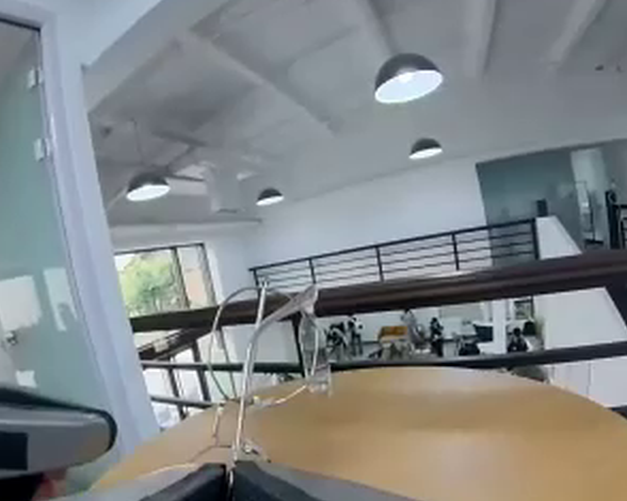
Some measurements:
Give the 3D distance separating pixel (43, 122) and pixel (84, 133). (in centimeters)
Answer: Around 15.7 cm
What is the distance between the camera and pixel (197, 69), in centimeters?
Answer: Around 282.6 cm
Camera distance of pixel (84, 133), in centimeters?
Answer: Around 100.4 cm
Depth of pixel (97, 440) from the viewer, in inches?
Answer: Around 4.7 in
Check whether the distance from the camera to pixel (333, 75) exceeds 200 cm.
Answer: Yes
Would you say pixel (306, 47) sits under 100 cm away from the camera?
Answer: No
